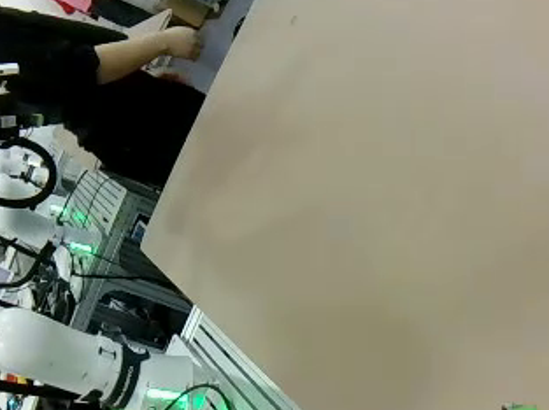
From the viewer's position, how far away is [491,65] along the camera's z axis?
602 mm

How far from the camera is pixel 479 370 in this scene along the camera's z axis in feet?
1.545

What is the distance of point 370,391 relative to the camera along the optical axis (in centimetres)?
56.2

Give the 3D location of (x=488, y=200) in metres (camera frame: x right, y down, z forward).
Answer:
(0.187, -0.005, 0.537)

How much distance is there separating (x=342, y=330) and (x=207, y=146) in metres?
0.623

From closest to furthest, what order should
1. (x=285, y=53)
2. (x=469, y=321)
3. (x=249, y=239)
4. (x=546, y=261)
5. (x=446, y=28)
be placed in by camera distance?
(x=546, y=261)
(x=469, y=321)
(x=446, y=28)
(x=249, y=239)
(x=285, y=53)

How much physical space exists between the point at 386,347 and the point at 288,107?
0.475 meters

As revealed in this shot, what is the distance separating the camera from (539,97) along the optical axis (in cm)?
53.0

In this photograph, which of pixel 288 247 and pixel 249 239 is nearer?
pixel 288 247

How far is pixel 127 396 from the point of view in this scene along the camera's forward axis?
107.5 centimetres

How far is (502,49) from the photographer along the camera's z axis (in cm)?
59.7

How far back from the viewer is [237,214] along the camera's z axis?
946 mm

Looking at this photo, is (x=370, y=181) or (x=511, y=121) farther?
(x=370, y=181)

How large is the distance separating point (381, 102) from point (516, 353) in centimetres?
38.0

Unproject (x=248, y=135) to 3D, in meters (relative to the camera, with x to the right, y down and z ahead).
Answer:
(-0.043, -0.113, 1.031)

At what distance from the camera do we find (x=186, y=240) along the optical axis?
3.514 ft

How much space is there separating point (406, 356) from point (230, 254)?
0.417 m

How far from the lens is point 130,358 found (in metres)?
1.091

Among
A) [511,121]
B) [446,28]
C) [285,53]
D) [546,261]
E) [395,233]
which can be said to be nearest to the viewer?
[546,261]

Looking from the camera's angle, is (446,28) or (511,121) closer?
(511,121)

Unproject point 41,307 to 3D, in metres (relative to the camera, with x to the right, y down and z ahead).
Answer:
(-0.941, 0.401, 2.420)

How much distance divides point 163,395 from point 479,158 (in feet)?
2.479

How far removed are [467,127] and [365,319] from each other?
0.214m
